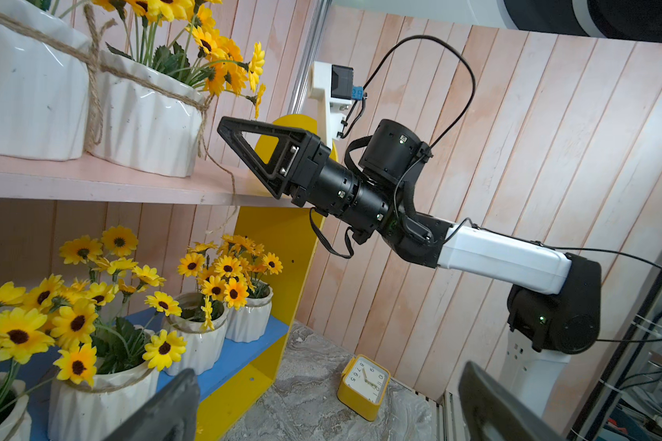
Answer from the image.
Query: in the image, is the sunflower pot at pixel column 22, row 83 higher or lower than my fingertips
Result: higher
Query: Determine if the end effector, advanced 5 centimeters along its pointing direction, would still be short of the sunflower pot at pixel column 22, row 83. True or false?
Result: true
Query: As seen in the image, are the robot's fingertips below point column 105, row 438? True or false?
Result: false
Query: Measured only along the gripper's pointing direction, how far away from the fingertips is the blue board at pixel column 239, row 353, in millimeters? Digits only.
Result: 241
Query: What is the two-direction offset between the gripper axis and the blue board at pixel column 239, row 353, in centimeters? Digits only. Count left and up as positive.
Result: [14.9, -28.9]
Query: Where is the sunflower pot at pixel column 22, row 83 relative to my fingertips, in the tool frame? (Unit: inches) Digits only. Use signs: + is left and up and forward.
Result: [6.7, 3.5, 4.0]
